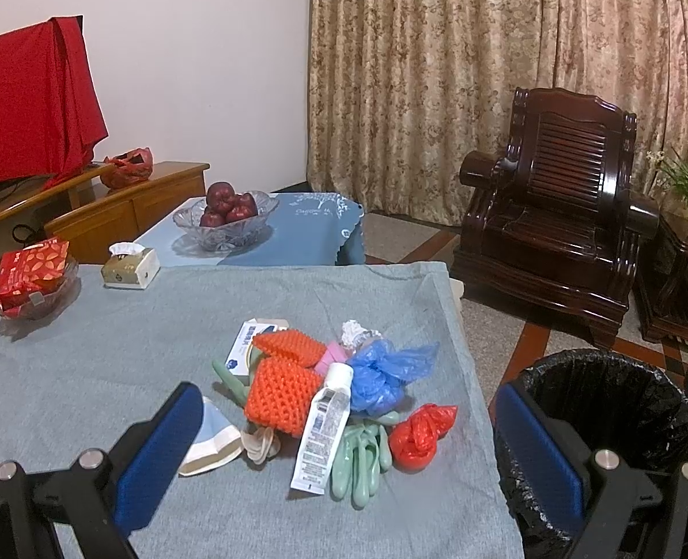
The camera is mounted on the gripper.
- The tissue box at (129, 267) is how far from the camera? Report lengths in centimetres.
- around 65 cm
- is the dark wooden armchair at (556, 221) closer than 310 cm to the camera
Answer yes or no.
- yes
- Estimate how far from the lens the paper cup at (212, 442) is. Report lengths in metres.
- around 0.33 m
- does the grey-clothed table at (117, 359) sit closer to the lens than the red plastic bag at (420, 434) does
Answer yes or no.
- no
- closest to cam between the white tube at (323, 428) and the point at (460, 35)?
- the white tube at (323, 428)
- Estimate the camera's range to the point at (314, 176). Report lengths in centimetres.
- around 280 cm
